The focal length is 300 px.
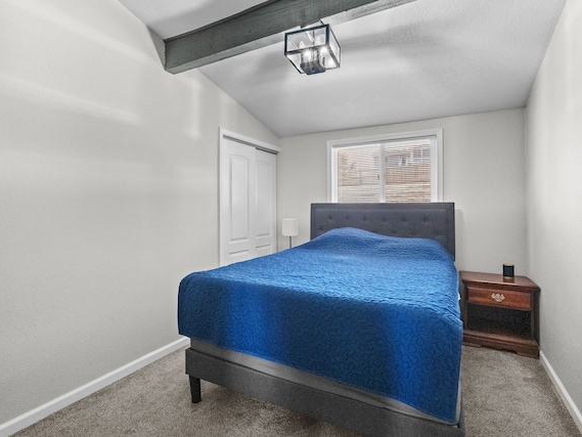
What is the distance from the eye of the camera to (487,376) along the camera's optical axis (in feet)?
7.07

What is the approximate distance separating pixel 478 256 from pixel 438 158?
43.4 inches

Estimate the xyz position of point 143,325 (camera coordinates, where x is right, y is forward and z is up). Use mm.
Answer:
(-1189, 2451, -867)

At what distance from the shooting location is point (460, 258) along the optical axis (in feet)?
10.4

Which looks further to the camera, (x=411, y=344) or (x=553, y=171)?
(x=553, y=171)

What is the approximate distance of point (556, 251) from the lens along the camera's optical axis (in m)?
1.99

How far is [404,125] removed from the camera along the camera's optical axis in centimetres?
347

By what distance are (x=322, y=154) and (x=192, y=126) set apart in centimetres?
170

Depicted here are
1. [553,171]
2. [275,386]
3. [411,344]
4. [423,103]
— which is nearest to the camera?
[411,344]

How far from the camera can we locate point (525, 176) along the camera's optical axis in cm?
290

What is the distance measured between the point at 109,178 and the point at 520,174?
362 cm

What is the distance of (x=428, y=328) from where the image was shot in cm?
118

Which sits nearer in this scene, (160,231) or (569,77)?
(569,77)

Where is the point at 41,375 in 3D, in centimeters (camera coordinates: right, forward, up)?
(-149, 182, -94)

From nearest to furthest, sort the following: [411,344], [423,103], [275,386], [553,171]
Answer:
[411,344] → [275,386] → [553,171] → [423,103]

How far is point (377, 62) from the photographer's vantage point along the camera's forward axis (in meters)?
2.62

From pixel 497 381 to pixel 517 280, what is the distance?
3.25 feet

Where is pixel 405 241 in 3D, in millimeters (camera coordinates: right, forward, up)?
(1095, 2901, -216)

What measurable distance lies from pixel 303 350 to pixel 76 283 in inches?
62.7

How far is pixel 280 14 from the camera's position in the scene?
2.07 metres

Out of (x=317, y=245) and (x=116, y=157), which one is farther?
(x=317, y=245)

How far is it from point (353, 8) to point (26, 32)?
192cm

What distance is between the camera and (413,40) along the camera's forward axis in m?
2.31
